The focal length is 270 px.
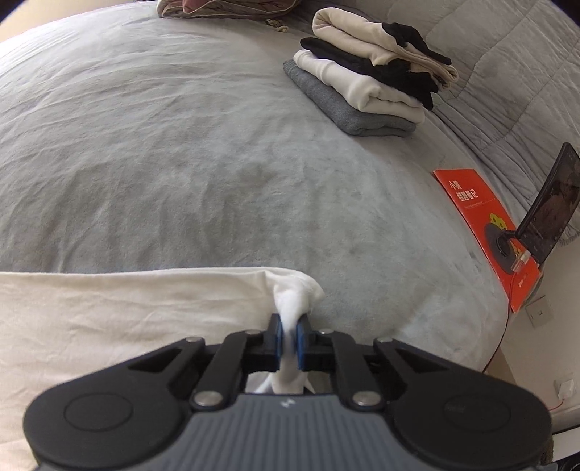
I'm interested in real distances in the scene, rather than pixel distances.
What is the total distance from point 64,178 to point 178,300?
15.8 cm

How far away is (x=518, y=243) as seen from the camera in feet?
1.082

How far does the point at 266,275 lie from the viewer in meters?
0.168

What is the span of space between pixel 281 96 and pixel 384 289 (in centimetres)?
30.0

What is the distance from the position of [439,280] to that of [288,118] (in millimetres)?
254

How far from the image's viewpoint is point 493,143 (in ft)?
1.324

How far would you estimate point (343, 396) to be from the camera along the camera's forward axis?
0.061m

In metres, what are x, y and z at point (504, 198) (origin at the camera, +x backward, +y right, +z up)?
(-0.390, 0.415, 0.109)

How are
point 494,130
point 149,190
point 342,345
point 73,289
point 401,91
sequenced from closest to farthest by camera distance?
point 342,345 → point 73,289 → point 149,190 → point 401,91 → point 494,130

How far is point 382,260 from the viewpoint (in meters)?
0.219

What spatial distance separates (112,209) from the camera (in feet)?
0.549

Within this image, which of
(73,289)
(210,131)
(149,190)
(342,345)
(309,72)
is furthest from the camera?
(309,72)

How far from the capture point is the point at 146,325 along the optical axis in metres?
0.135

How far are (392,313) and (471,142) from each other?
0.471 meters

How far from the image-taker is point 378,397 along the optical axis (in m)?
0.058

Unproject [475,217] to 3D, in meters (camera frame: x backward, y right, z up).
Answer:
(-0.322, 0.271, 0.054)

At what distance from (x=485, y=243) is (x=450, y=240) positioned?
0.308 ft

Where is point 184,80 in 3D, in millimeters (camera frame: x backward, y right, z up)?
(-299, -144, 242)

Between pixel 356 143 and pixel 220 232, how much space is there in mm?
229

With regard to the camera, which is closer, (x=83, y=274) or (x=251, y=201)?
(x=83, y=274)

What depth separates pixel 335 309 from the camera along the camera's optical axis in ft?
0.596

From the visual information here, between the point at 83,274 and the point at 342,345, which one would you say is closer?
the point at 342,345

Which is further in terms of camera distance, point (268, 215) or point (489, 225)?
point (489, 225)
